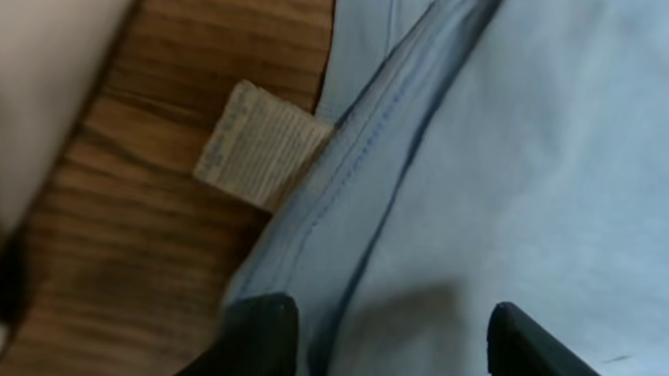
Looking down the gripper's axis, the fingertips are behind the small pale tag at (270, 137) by 3 centimetres.
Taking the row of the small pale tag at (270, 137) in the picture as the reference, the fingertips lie below it.
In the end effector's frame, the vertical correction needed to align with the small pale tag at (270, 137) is 3 centimetres up.
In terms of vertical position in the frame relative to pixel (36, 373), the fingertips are further up.
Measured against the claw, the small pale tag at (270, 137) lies left.
